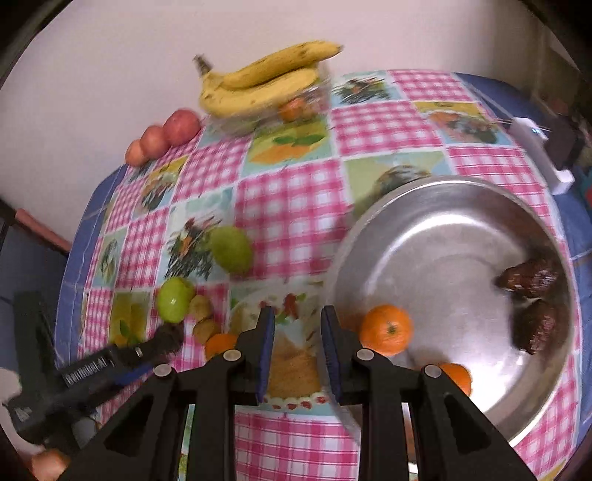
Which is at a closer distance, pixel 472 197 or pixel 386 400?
pixel 386 400

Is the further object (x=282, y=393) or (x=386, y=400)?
(x=282, y=393)

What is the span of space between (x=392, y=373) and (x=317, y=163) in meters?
0.222

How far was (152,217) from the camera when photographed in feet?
1.025

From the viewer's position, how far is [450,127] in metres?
0.199

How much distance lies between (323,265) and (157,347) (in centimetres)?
17.7

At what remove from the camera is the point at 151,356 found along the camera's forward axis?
6.53 inches

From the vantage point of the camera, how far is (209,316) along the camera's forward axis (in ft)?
0.663

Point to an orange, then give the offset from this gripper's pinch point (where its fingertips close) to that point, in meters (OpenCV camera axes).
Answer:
(219,343), offset (-0.064, 0.037, 0.042)

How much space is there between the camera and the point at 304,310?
0.187 metres

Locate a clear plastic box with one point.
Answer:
(307, 103)

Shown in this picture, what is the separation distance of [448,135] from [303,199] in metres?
0.194

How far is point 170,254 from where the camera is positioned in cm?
26.7

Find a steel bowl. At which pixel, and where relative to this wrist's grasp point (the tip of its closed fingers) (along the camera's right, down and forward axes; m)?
(443, 229), offset (0.131, -0.058, 0.040)

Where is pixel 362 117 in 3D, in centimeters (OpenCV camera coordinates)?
(8.9, -18.2, 25.1)

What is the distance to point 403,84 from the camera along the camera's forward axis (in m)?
0.265

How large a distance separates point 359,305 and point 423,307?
54mm

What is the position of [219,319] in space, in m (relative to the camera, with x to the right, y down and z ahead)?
(-0.075, 0.065, 0.210)

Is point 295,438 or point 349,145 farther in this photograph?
point 349,145

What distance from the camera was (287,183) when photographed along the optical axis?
0.781ft
